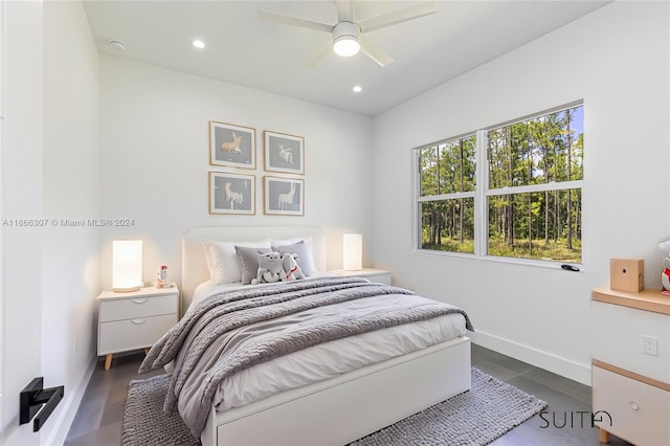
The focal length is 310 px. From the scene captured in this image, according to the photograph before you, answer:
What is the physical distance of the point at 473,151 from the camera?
10.9ft

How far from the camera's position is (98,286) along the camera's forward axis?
9.38 ft

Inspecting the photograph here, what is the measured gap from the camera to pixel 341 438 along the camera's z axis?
65.4 inches

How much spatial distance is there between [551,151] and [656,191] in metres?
0.83

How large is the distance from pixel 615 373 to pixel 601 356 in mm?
661

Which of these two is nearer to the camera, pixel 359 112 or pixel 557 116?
pixel 557 116

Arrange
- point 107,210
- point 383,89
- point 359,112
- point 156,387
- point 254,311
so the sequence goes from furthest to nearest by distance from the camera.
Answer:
point 359,112 → point 383,89 → point 107,210 → point 156,387 → point 254,311

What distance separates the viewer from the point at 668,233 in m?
2.00

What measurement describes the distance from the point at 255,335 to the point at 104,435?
111 centimetres

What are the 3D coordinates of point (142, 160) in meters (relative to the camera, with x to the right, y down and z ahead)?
(-1.89, -0.61, 3.09)

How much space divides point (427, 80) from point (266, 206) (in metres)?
2.31

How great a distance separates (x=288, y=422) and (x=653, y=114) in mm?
2926

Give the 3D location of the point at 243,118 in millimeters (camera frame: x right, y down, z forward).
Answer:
(-1056, -1201, 3609)

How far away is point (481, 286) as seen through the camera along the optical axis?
3152 millimetres

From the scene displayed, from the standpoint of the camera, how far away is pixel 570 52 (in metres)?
2.48

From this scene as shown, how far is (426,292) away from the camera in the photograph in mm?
3734

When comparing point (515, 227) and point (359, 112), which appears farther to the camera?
point (359, 112)

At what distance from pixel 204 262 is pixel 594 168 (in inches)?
139

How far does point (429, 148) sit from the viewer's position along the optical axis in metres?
3.86

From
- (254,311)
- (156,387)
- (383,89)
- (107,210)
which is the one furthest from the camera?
(383,89)

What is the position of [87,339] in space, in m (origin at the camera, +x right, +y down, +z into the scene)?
(-1.96, 0.93, 2.48)

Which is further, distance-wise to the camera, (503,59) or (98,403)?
(503,59)

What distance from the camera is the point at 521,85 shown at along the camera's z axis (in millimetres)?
2809
